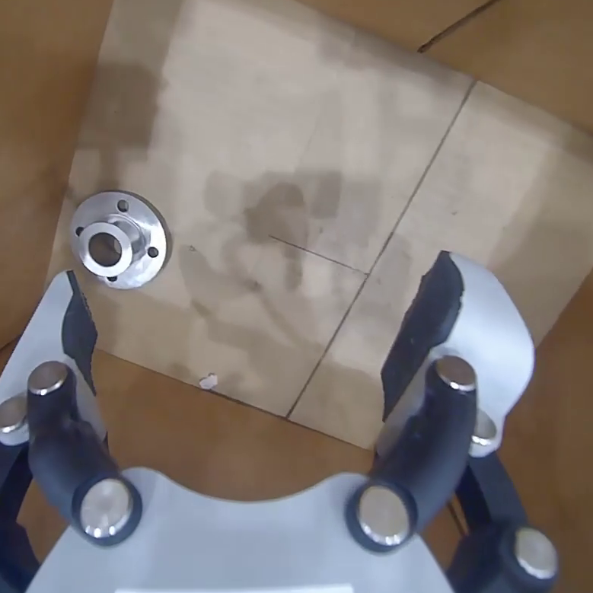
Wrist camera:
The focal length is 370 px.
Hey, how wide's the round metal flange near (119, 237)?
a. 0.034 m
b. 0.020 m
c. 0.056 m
c. 0.056 m

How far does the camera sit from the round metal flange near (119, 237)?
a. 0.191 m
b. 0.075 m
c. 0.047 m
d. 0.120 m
a. 0.191 m

